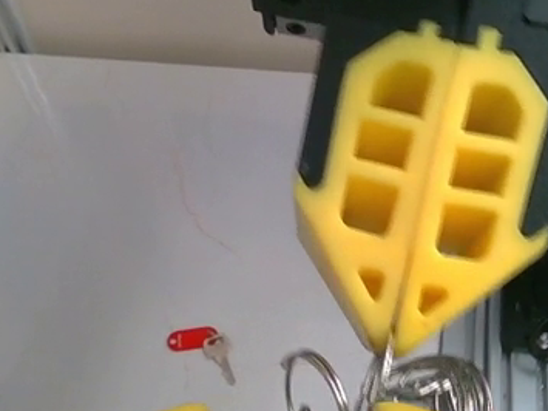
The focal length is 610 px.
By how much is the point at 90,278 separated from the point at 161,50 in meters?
0.416

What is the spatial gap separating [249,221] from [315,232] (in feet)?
1.829

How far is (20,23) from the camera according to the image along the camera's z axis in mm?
948

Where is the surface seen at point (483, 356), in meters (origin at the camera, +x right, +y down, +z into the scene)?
(0.191, 0.137, 0.548)

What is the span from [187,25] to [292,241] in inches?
15.65

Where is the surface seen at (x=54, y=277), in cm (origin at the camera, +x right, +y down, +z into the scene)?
(-23.4, 7.7, 65.0)

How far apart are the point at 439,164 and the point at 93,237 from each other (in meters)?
0.615

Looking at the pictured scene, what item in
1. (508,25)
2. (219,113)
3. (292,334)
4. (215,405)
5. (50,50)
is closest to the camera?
(508,25)

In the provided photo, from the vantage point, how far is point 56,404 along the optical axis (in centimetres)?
55.4

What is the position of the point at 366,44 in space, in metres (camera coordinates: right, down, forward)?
(0.018, -0.031, 0.118)

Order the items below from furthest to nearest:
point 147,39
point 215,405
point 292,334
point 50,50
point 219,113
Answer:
point 50,50 → point 147,39 → point 219,113 → point 292,334 → point 215,405

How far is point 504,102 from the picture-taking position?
0.117 m

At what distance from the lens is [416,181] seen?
0.117 meters

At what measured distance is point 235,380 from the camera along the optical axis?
0.552 m

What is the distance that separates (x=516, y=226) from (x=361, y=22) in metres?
0.049

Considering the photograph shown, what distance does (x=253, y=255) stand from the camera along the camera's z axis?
0.645 metres

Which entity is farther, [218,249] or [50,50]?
[50,50]

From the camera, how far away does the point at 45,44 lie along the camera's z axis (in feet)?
3.179

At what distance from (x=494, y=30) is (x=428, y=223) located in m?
0.039

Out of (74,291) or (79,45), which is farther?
(79,45)

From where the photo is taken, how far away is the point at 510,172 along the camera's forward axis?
0.376 ft

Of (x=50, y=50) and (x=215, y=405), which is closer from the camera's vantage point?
(x=215, y=405)

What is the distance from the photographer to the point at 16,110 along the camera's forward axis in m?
0.852
